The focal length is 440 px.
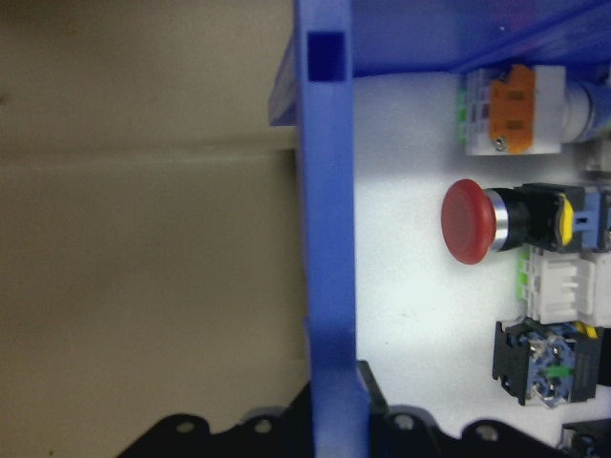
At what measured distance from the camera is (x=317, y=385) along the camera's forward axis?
0.101 metres

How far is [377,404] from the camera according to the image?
12.6cm

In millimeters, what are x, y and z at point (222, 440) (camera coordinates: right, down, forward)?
(-21, 51, 107)

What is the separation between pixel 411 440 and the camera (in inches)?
4.22

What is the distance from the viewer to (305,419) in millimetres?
117

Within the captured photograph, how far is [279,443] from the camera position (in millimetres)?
107

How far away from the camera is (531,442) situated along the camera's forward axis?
0.104 m

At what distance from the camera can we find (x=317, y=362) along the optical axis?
0.098 m

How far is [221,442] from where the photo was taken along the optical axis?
10.6cm

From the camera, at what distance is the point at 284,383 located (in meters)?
0.280
